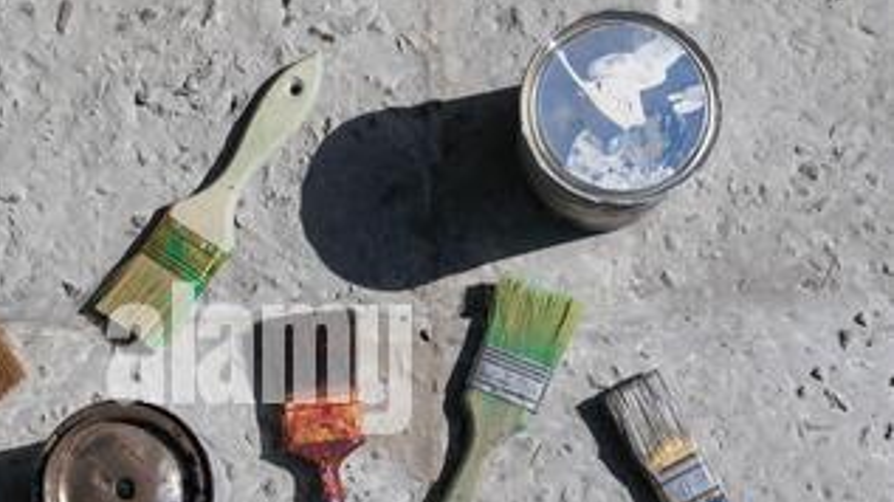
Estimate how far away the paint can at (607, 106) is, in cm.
212.5
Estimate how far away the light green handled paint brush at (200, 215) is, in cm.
226.4
